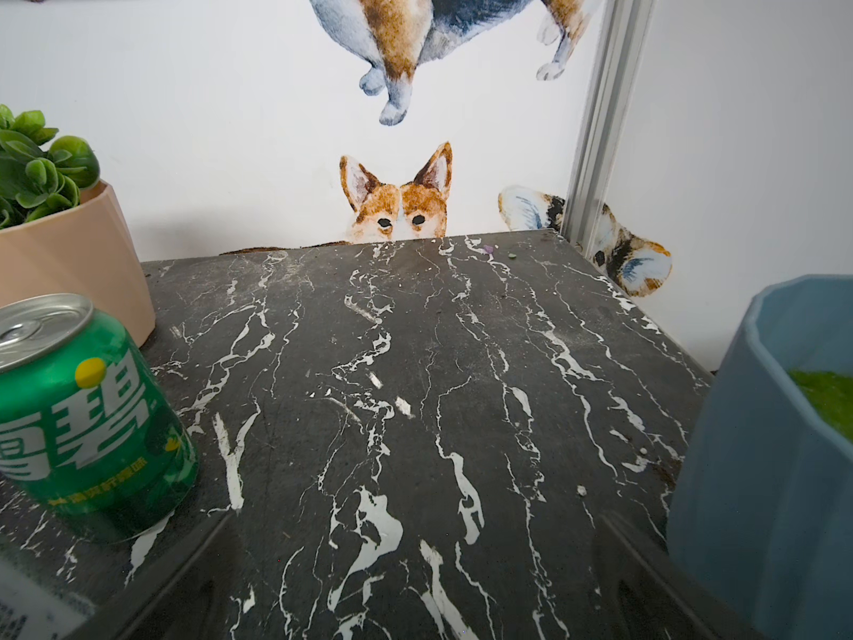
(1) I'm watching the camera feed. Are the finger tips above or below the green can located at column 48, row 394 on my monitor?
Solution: Below.
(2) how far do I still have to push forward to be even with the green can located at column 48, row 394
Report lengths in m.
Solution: 0.050 meters.
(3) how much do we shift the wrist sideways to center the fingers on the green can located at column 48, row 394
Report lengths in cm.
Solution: Left by 14.5 centimeters.
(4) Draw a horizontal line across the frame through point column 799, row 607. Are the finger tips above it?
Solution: Yes.
